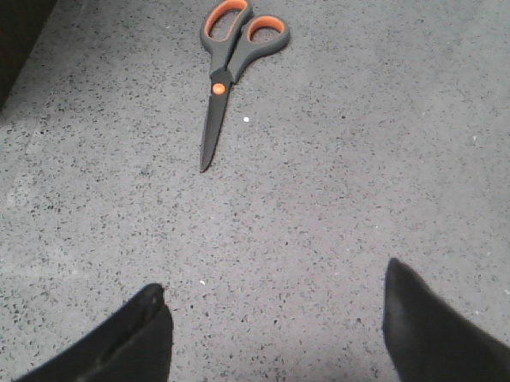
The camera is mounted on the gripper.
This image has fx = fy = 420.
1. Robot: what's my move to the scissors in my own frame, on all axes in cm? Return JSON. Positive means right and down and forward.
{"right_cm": -3.9, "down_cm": -5.9, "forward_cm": 29.5}
